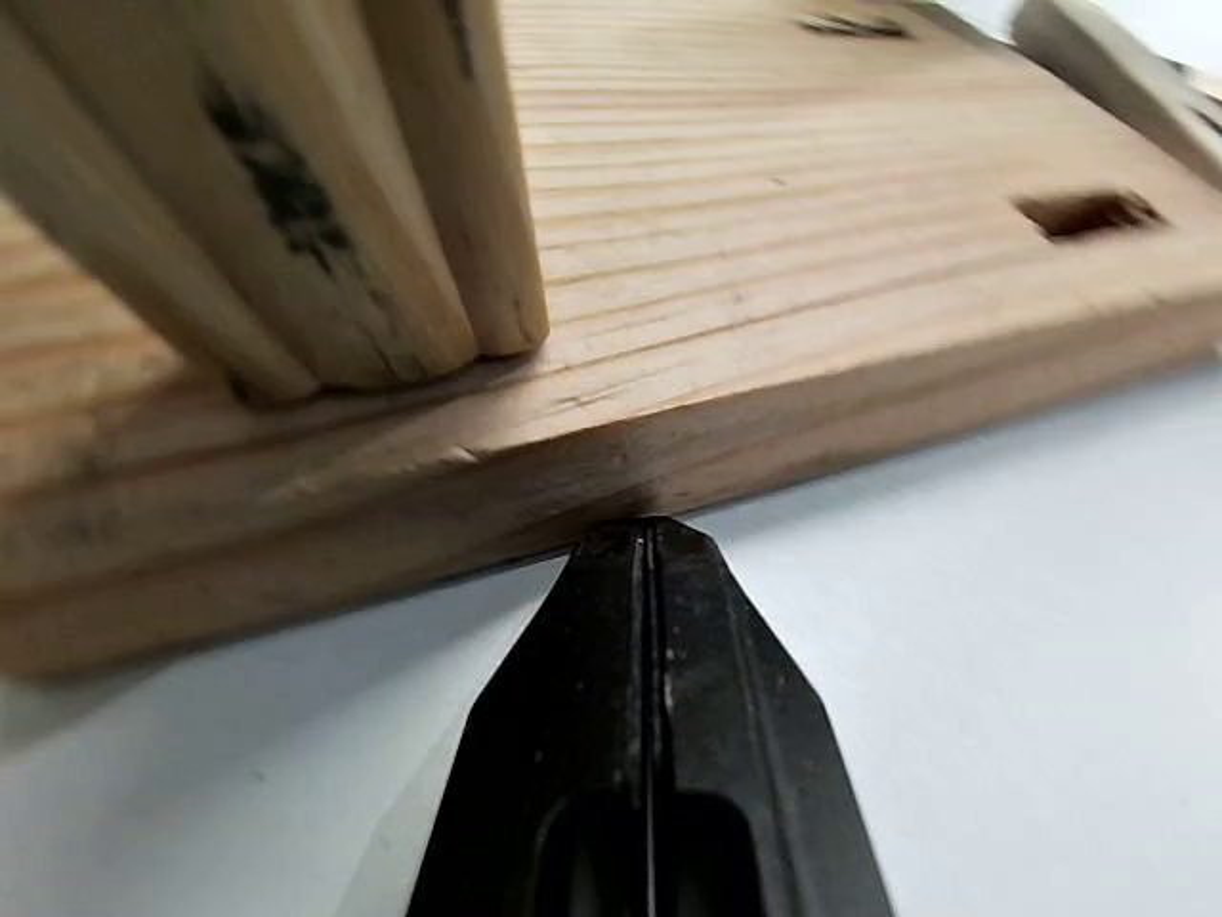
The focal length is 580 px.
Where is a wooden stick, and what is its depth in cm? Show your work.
Position in the image: (461, 176)
Endpoints: (420, 180), (522, 163)
Size in the image = sqrt((522 - 420)^2 + (180 - 163)^2) = 103 px
Physical size: about 1.0 cm
Depth = focal length * physical size / size in the image = 580 * 1.0 / 103 = 5.6 cm
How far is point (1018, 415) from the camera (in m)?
0.123
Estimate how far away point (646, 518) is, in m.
0.095
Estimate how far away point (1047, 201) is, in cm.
12.6
